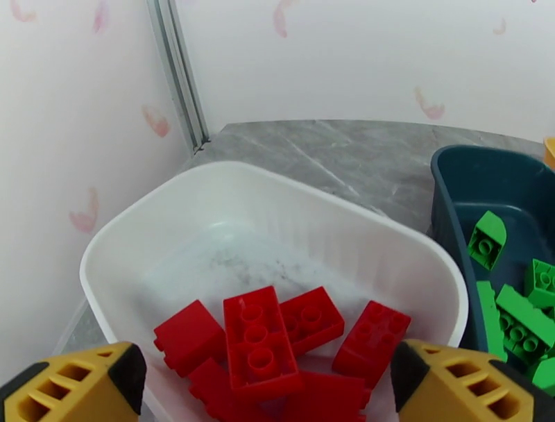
* **distance the spot at pixel column 369, row 17 to the spot at pixel column 172, row 363 (metres):** 0.459
* **the spot at pixel column 172, row 363 observed depth (metres):** 0.152
* **farther of the spot at pixel column 369, row 17 and the spot at pixel column 345, row 407:** spot at pixel column 369, row 17
* **proximity winner the spot at pixel column 68, row 157 vs the spot at pixel column 481, row 141:** spot at pixel column 68, row 157
* **range to the spot at pixel column 415, row 80 (metres):** 0.364
* **depth to the spot at pixel column 367, row 231 (metres):** 0.176
